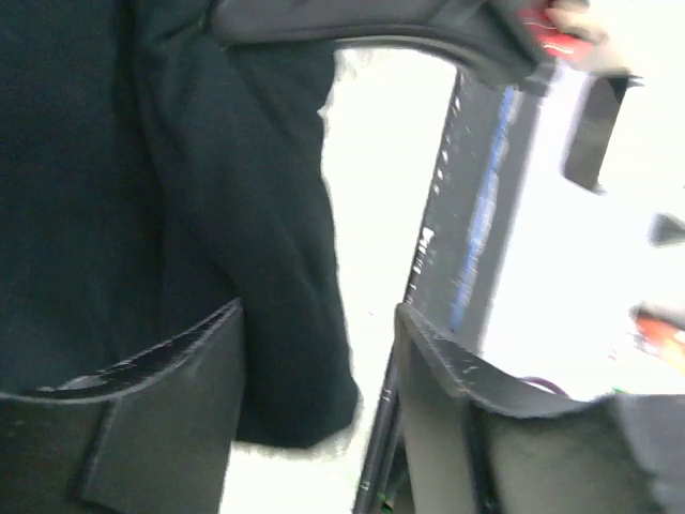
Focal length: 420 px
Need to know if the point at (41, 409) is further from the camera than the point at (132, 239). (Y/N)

N

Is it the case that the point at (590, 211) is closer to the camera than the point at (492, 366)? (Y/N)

N

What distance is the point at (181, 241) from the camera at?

19.4 cm

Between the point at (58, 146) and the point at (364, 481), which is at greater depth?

the point at (364, 481)

